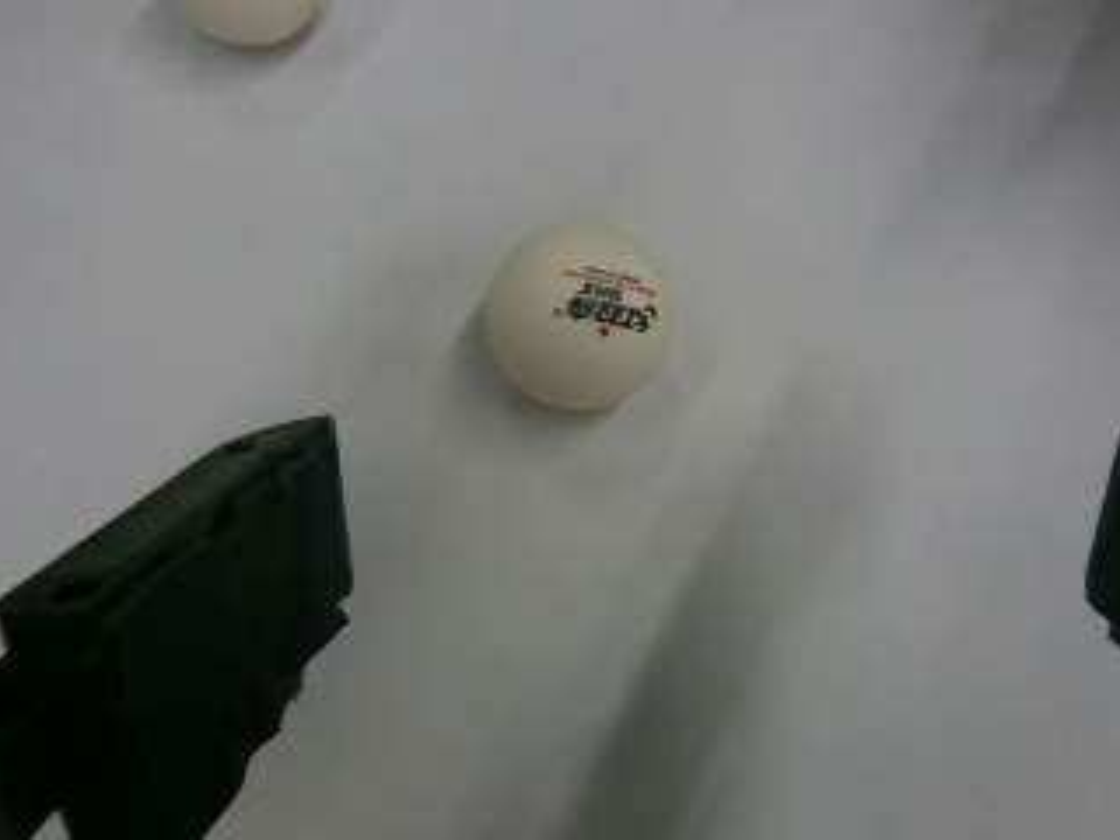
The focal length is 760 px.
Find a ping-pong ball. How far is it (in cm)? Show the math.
Location: (579, 316)
Edges: (488, 316), (673, 316)
Apparent size = 673 - 488 = 185 px
Actual size: about 3.8 cm
Depth = focal length * actual size / apparent size = 760 * 3.8 / 185 = 15.6 cm
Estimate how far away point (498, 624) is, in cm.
16.5
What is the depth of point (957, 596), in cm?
17.5
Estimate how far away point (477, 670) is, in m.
0.162
